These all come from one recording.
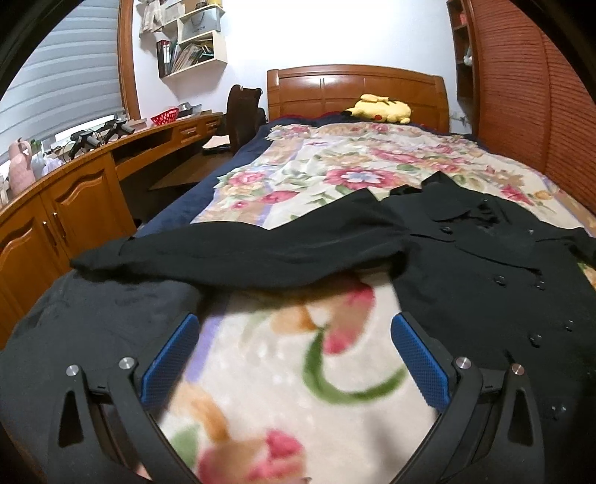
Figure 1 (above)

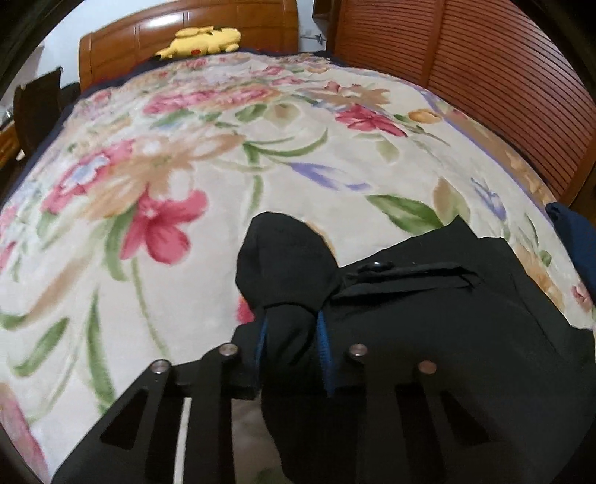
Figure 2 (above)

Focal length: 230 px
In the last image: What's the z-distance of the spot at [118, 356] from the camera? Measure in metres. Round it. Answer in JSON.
{"estimate_m": 0.11}
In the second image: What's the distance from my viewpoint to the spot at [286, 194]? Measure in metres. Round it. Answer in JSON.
{"estimate_m": 0.22}
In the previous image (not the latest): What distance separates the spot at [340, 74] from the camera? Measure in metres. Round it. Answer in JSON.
{"estimate_m": 1.34}
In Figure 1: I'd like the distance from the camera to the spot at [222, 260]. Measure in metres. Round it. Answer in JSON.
{"estimate_m": 0.26}
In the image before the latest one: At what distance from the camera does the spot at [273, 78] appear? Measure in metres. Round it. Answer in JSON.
{"estimate_m": 1.41}
